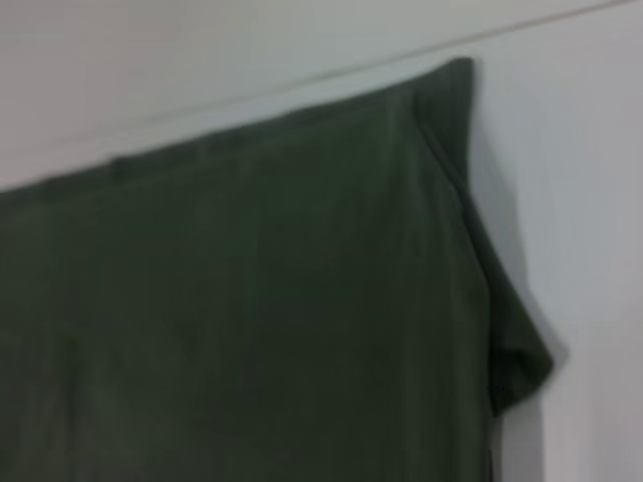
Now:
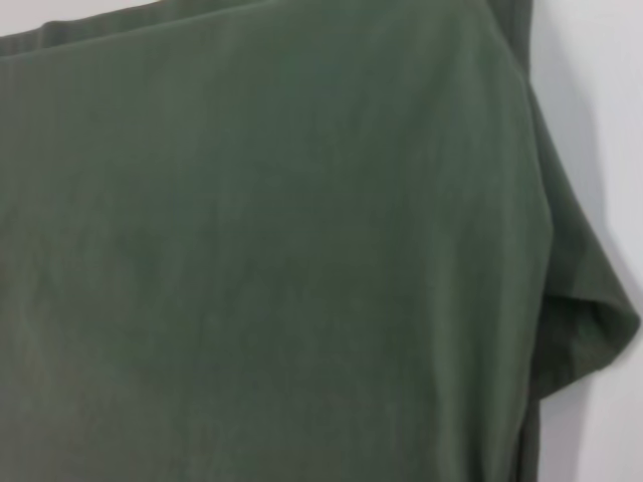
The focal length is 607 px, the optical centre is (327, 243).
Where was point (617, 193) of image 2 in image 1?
[534, 262]
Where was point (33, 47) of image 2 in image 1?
[104, 180]
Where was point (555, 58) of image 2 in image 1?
[485, 161]
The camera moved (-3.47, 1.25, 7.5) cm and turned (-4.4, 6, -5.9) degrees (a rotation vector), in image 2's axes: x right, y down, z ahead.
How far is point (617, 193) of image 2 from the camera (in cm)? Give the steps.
Same point in image 1: (534, 262)
Lens distortion: small
With the camera's turn undone = (534, 262) rotated by (4.4, -6, 5.9) degrees = (465, 233)
Shift in x = 465 - 617 = -152 px
Pixels from centre = 465 - 327 = 138 px
Depth = (focal length · move right - pixels from centre · move ahead) / shift = (607 · (-3.47) - 138 · 7.5) / (-152) = (-2106.29 - 1035) / (-152) = -3141.29 / (-152) = 20.7 cm
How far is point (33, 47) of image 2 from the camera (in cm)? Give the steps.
Same point in image 1: (104, 180)
Lens distortion: small
With the camera's turn undone = (104, 180) rotated by (4.4, -6, 5.9) degrees = (36, 101)
Shift in y = 101 - 47 = 54 px
Pixels from centre = 101 - 243 = -142 px
Depth = (focal length · move down - pixels from centre · move ahead) / shift = (607 · 1.25 - (-142) · 7.5) / 54 = (758.75 - (-1065)) / 54 = 1823.75 / 54 = 33.8 cm
